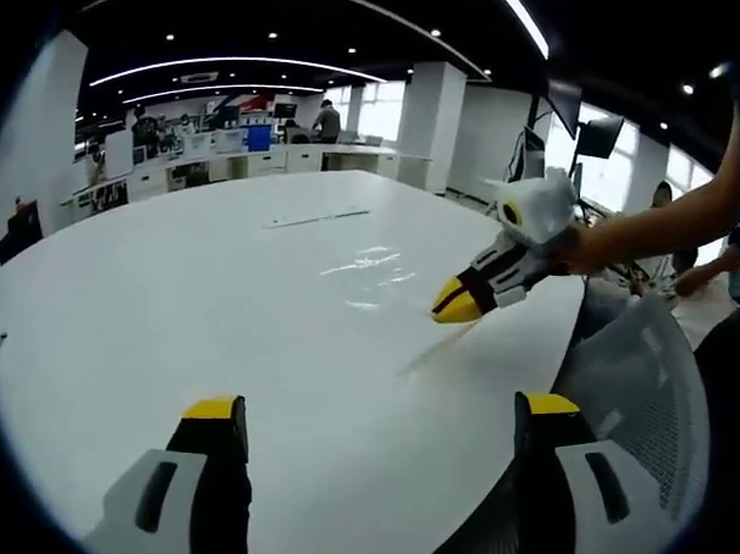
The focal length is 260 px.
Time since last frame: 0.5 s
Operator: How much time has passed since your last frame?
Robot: It has been 0.5 s since the last frame.
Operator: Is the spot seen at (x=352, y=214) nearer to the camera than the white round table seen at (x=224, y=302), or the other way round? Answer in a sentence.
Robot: The nearer one is the white round table.
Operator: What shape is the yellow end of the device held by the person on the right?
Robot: It is tapered, narrowing toward a blunt tip.
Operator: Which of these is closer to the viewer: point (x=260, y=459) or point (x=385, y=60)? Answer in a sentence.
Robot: It looks like point (x=260, y=459) is nearer.
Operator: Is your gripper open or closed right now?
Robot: My gripper is open, with its two jaws spread wide apart.
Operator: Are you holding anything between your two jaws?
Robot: No, nothing.
